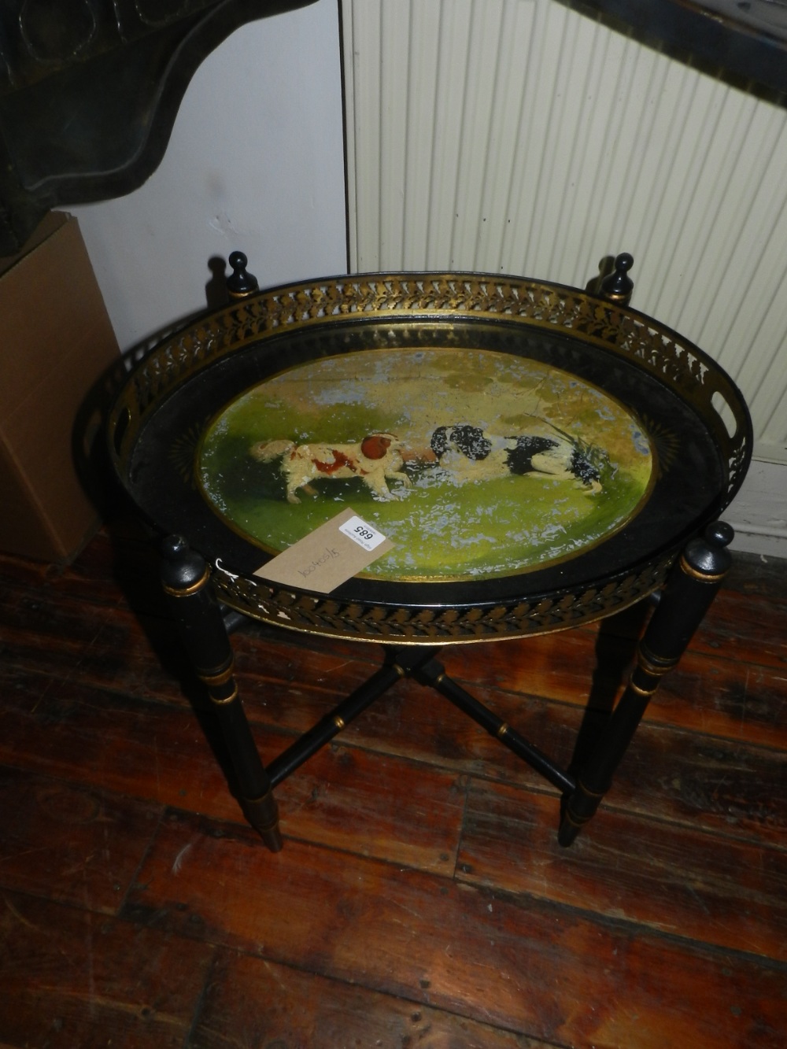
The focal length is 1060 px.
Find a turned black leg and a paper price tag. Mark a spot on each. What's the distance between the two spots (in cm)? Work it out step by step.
Turned black leg: pixel (653, 666), depth ≈ 94.6 cm
Paper price tag: pixel (327, 554), depth ≈ 95.0 cm
Offset in the image plane ≈ 30.7 cm
Depth offset = 95.0 - 94.6 = 0.4 cm
Straight-line distance = √(offset in the image plane² + depth offset²) = √(30.7² + 0.4²) = 30.7 cm
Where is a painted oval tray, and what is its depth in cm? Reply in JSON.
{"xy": [434, 452], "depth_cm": 106.8}
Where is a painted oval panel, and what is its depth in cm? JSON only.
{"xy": [430, 460], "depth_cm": 105.7}
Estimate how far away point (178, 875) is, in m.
1.203
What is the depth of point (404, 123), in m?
1.213
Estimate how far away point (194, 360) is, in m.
1.170
